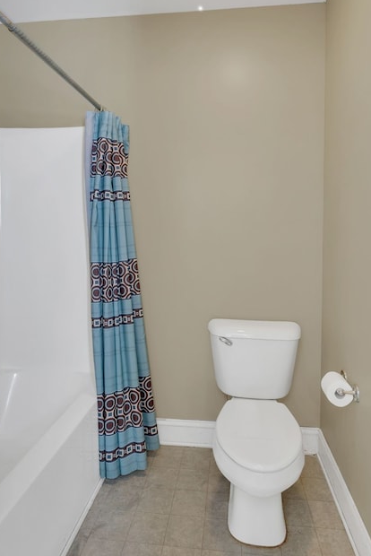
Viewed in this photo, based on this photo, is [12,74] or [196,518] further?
[12,74]

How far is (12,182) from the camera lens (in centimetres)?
230

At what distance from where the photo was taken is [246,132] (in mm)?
2415

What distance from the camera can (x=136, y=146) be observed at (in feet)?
8.10

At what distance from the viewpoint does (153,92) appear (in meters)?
2.43

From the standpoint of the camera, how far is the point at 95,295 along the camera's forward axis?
2163 mm

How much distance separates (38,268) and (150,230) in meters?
0.64

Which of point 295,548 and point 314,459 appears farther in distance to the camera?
point 314,459

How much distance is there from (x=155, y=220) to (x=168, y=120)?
55cm

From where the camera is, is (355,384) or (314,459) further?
(314,459)

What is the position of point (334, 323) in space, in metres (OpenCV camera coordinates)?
(0.70, 0.21, 2.22)

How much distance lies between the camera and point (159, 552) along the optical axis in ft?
5.96

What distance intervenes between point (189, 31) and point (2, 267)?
1608mm

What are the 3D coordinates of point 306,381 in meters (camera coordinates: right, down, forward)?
(0.64, 0.55, 2.56)

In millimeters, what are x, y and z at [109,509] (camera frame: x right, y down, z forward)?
(-333, 1001, 2046)

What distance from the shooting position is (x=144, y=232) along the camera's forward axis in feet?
8.29

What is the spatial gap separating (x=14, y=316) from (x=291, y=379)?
4.76 ft

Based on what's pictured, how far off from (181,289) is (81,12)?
5.25 feet

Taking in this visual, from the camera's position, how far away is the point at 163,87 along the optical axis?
95.6 inches

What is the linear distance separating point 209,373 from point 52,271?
1023 mm

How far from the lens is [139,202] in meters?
2.51
